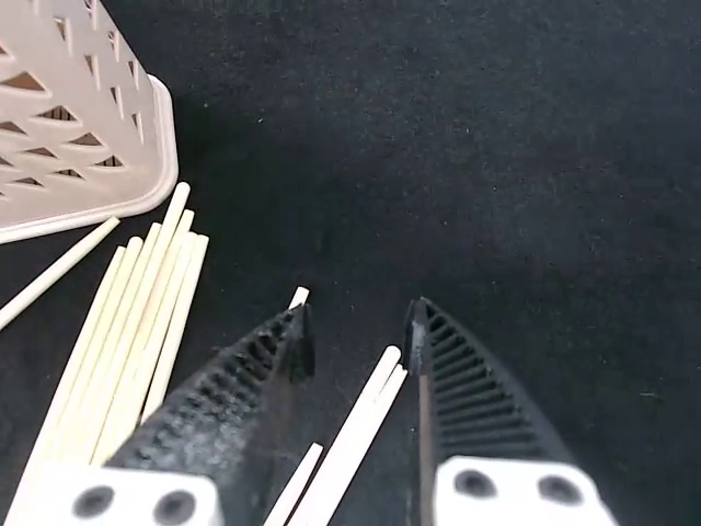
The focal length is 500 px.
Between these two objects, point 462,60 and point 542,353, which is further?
point 462,60

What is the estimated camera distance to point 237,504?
0.082m

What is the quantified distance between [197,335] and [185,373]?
0.048 ft

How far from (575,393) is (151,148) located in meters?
0.191

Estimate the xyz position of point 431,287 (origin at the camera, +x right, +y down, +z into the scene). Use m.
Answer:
(0.034, 0.013, 0.195)

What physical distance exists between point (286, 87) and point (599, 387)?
7.12 inches

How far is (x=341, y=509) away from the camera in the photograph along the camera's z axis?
17.2 cm

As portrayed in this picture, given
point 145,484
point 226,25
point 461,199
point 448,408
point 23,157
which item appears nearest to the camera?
point 145,484

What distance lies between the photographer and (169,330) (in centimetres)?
19.7

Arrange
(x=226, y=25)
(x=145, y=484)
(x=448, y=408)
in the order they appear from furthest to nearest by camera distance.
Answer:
(x=226, y=25) → (x=448, y=408) → (x=145, y=484)

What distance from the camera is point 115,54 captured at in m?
0.190

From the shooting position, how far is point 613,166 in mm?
203

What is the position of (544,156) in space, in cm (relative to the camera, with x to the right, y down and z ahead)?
(8.3, -4.1, 20.8)

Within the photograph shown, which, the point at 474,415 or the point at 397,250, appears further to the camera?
the point at 397,250

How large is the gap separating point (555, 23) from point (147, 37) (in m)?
0.199

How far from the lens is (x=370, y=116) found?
223 millimetres

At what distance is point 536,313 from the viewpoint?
18.7 centimetres

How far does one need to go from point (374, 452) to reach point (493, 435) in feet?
0.320

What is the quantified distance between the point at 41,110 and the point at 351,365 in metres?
0.135

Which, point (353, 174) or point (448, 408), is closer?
point (448, 408)

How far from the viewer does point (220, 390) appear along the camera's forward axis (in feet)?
0.330

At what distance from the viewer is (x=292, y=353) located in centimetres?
12.1

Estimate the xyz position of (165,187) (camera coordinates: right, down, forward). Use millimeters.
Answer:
(-78, -30, 218)
